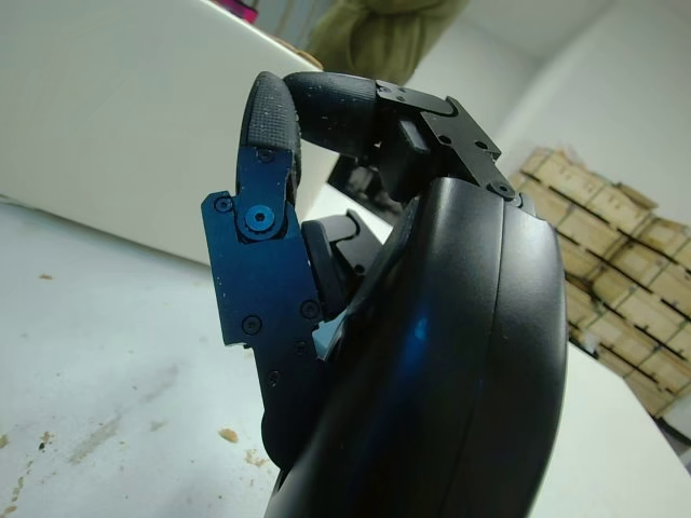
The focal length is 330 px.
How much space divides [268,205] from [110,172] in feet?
0.674

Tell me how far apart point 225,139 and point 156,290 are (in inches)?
4.52

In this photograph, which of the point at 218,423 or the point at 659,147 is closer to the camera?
the point at 218,423

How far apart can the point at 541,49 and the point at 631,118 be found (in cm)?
79.9

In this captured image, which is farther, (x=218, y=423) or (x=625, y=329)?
(x=625, y=329)

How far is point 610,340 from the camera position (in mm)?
2341

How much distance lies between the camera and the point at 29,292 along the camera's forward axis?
177 millimetres

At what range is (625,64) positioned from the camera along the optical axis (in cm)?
211.3

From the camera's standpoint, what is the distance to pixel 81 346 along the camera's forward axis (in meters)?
0.169

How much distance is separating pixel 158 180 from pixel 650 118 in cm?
301.6

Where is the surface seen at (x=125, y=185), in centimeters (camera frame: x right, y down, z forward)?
(-14.7, -4.9, 22.6)

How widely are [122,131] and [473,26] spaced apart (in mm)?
3193

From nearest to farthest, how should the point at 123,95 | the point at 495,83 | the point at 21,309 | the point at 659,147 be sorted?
1. the point at 21,309
2. the point at 123,95
3. the point at 659,147
4. the point at 495,83

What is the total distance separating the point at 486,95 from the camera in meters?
2.625

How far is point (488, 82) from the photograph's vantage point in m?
2.605

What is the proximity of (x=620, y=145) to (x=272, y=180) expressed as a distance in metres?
3.004

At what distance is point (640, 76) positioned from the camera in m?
2.084

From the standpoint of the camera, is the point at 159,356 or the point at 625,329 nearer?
the point at 159,356

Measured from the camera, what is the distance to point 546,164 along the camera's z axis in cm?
241.6

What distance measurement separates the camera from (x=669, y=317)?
2.132 meters

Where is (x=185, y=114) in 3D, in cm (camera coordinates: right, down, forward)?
(-9.9, -9.2, 21.3)

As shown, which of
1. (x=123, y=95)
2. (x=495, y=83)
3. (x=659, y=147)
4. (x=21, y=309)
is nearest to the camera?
(x=21, y=309)

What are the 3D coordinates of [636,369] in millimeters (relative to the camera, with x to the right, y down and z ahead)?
(2160, 822, 2296)
